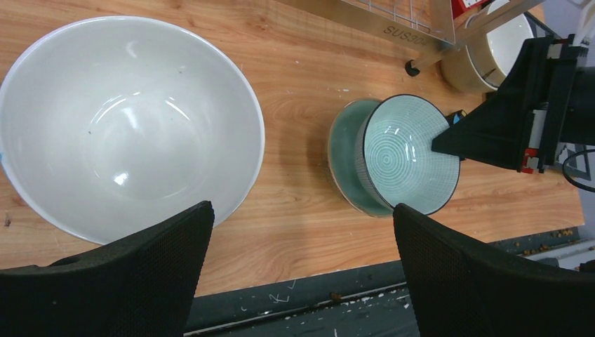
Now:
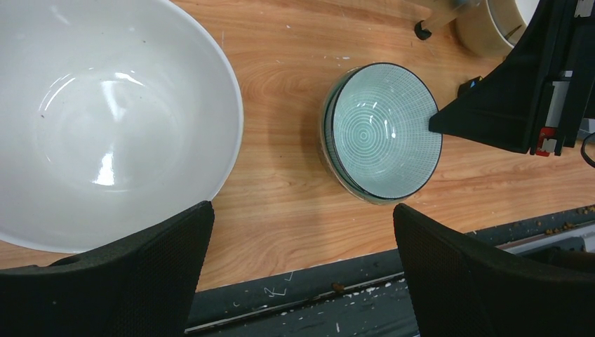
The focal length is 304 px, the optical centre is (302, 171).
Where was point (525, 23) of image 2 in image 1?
[501, 66]
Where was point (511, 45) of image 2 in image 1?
[489, 84]
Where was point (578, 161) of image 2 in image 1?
[551, 188]
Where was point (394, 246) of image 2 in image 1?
[388, 259]
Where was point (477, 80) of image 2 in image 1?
[459, 112]
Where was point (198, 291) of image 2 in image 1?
[210, 293]
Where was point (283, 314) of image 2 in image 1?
[287, 318]
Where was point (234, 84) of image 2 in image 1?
[257, 111]
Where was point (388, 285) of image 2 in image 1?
[381, 295]
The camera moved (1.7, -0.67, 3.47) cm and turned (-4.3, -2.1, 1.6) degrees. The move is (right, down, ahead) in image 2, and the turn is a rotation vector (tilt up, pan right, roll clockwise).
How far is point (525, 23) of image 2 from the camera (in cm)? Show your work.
In image 1: (501, 66)
Lens distortion: small
Corrected for the turn = (501, 66) rotated by (4.3, 2.1, -1.6) degrees = (520, 31)
Parallax in y = 31 - 23 = 8 px, too small to triangulate
Depth ≈ 32.8 cm
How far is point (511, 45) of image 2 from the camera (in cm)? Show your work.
In image 1: (489, 84)
Lens distortion: small
Corrected for the turn = (489, 84) rotated by (4.3, 2.1, -1.6) degrees = (507, 51)
Parallax in y = 51 - 45 = 6 px, too small to triangulate
Depth ≈ 35.9 cm
